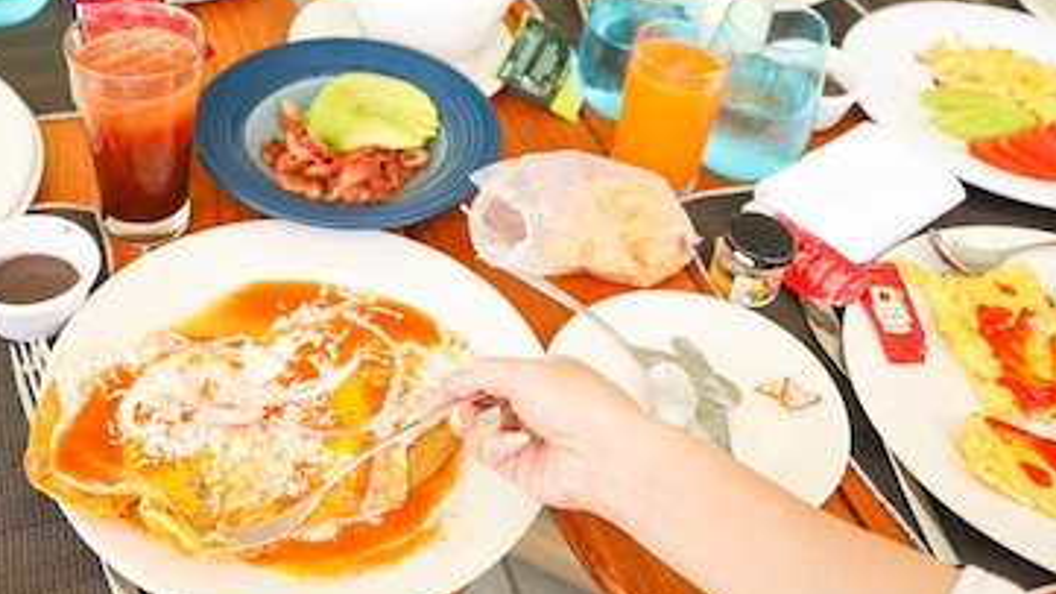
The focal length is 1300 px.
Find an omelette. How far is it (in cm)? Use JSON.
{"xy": [247, 416], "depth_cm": 69.1}
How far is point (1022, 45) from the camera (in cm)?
103.6
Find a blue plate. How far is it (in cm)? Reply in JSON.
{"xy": [299, 83], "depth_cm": 91.0}
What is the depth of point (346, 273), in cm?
78.4
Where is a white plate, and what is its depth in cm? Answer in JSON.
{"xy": [323, 261], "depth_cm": 79.0}
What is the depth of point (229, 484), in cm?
66.4
